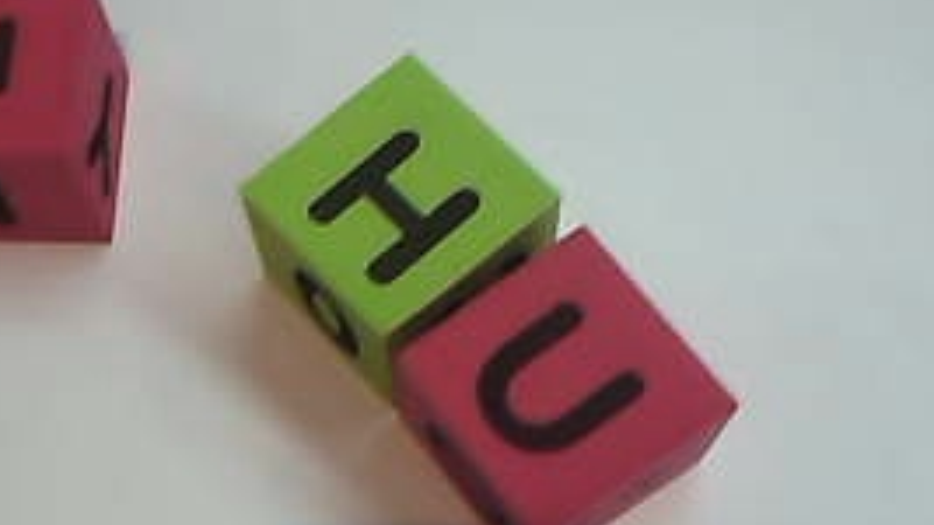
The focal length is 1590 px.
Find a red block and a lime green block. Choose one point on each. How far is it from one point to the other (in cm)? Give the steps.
Red block: pixel (554, 390), depth: about 33.0 cm
Lime green block: pixel (400, 208), depth: about 35.0 cm
Gap in the image plane: about 5.0 cm
Depth gap = 35.0 - 33.0 = 2.0 cm
Straight-line distance = sqrt(gap in the image plane^2 + depth gap^2) = sqrt(5.0^2 + 2.0^2) = 5.4 cm
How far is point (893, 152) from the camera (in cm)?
39.1
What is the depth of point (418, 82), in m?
0.36
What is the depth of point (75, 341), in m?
0.41
